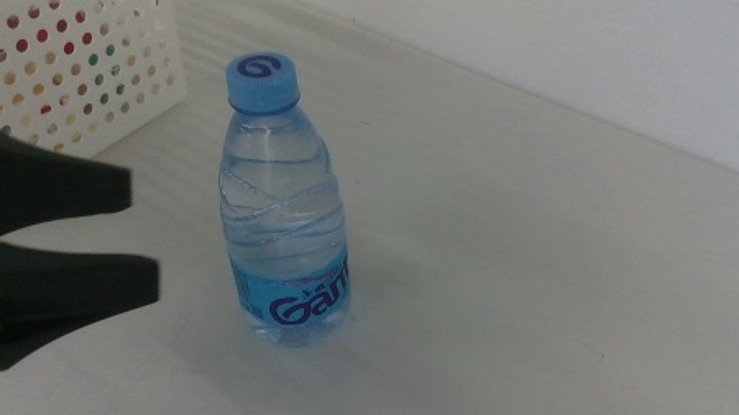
Which direction, right or left, in the image should the bottle at column 284, row 218 be carried to place it onto the dustbin?
a. right b. left
b. left
Would the bottle at column 284, row 218 have a bigger row number than the dustbin in an image array where row 0 is the top?
a. no b. yes
b. yes
Were the photo printed and hung upside down on a wall, which of the dustbin or the bottle at column 284, row 218 would be seen nearer the floor?
a. the bottle b. the dustbin
b. the dustbin
Suppose the frame gets spun around a half turn. Would the bottle at column 284, row 218 then be to the left or right of the dustbin?
a. right b. left
b. left
